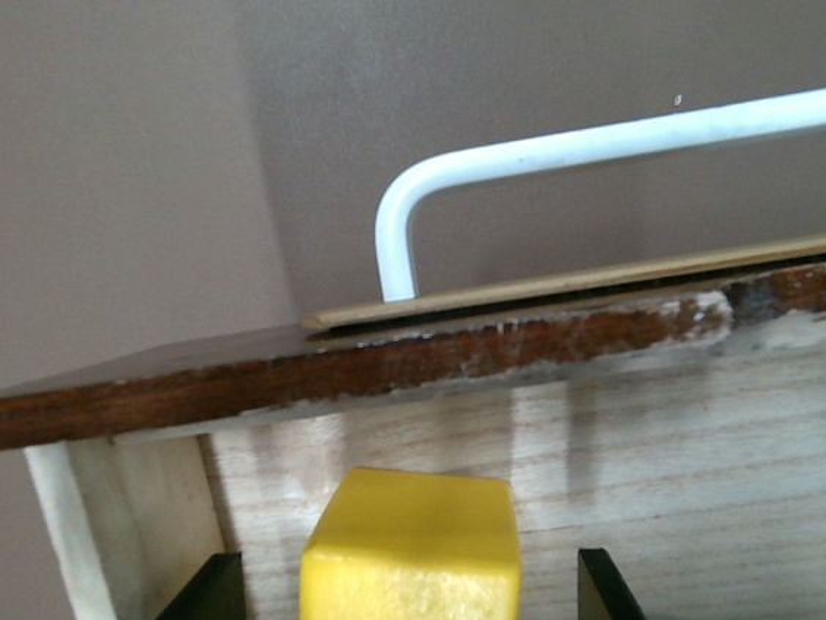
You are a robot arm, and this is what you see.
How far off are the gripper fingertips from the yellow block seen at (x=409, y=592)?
48 millimetres
